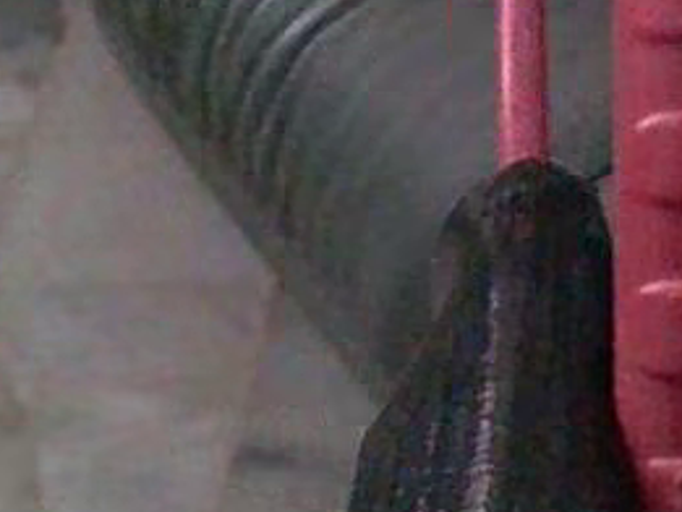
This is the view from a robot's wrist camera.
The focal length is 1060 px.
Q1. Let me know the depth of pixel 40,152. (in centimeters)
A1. 97.6 cm

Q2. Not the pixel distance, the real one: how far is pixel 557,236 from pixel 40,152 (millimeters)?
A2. 950 mm

